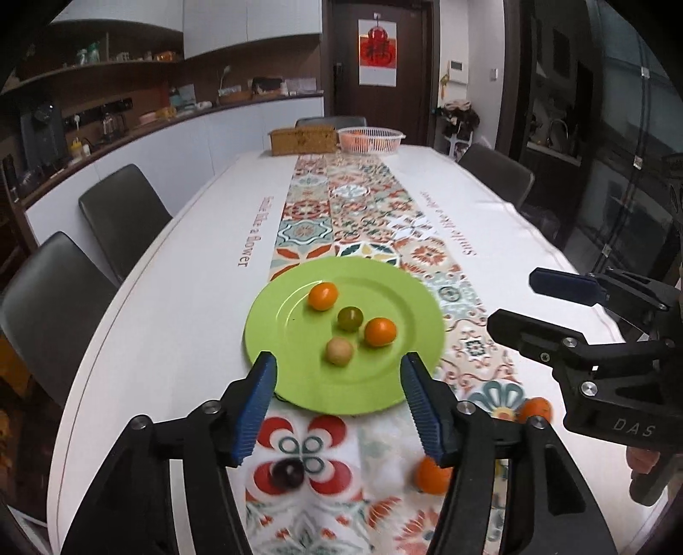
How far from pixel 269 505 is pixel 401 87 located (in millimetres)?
2616

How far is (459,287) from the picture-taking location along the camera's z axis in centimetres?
34.6

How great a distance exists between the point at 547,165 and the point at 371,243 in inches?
87.01

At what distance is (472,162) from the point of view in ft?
2.50

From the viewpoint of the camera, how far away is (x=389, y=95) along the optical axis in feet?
5.99

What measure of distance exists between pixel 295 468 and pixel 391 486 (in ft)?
0.27

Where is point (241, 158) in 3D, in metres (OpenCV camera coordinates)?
(-0.404, -0.549, 0.942)

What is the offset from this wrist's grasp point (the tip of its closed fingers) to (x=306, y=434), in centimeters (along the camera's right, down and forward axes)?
(-2.8, 9.5, 7.8)

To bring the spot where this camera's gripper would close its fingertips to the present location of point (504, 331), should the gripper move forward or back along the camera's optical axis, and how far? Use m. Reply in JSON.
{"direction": "back", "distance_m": 0.019}

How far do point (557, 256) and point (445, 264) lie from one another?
29.8cm

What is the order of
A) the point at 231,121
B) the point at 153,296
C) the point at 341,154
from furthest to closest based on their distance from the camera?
the point at 231,121
the point at 341,154
the point at 153,296

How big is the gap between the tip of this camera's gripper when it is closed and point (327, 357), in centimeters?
13.8

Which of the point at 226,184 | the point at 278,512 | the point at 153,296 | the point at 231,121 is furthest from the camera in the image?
the point at 231,121

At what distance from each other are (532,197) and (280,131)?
206.4 cm

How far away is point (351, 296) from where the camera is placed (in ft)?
1.07

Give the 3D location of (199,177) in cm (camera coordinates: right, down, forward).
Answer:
(-92.2, -74.5, 145.4)

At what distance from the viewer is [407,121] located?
1993 millimetres

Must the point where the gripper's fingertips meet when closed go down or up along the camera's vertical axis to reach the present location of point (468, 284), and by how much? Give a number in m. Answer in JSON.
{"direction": "up", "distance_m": 0.043}

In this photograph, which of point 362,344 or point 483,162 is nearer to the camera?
point 362,344

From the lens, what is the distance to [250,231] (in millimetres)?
470

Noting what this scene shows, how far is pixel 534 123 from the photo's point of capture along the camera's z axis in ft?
4.49

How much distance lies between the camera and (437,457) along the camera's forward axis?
0.213 ft

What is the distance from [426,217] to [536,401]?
1.325 feet

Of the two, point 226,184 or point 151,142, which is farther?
point 151,142

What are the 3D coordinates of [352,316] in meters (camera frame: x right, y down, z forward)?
(0.015, 0.028, 0.277)

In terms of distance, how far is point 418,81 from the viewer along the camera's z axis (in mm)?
1715
